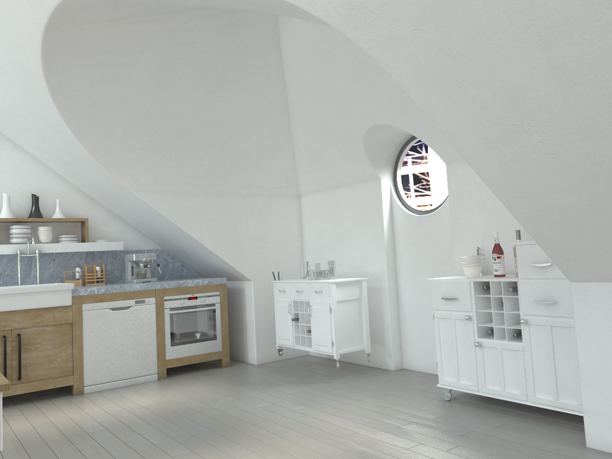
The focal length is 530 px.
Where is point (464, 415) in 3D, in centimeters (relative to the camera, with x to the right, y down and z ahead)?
(108, 138, 362)

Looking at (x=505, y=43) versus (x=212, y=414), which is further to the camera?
(x=212, y=414)

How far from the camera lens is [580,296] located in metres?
2.97

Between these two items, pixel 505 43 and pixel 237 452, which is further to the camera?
pixel 237 452

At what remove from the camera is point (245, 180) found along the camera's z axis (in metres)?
5.76

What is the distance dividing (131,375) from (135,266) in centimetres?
121

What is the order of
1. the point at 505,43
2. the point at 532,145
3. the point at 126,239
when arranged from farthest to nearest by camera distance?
the point at 126,239 → the point at 532,145 → the point at 505,43

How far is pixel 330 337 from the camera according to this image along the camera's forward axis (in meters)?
4.84

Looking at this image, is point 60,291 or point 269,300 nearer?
point 60,291

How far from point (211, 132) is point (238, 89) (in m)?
0.57

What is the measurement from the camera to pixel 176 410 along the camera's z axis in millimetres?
4143

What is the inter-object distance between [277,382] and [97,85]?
301 centimetres

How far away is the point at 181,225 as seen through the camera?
17.8 ft

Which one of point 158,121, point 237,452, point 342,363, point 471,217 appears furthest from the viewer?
point 342,363

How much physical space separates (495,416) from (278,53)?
10.9ft

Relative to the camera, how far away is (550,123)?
2.12 meters

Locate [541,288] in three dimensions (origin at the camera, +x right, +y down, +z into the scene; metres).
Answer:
(1.49, 0.48, 3.36)

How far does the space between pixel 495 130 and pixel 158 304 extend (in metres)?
4.05

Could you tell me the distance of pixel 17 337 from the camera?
4.61 meters

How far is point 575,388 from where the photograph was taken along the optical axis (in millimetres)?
3196

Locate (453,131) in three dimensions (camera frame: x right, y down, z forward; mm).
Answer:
(672, -376, 2415)

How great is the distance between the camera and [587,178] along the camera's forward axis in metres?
2.28

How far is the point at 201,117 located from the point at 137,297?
6.21ft
